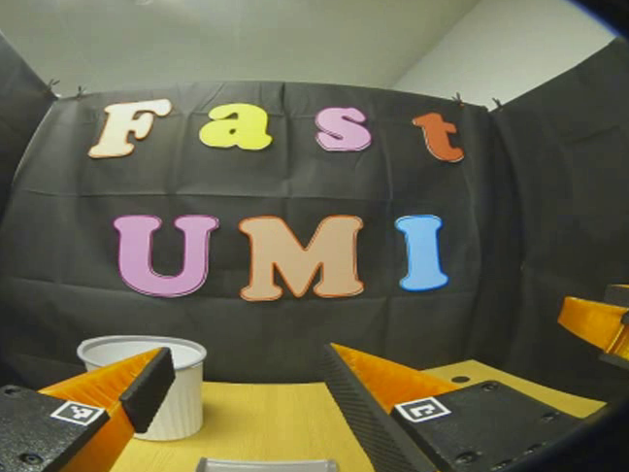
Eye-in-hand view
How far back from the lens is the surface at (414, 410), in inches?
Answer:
2.8 in
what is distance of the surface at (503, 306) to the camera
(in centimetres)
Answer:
73.9 cm
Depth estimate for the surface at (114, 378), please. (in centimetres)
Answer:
8.6 cm
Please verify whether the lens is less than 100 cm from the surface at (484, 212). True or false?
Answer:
True
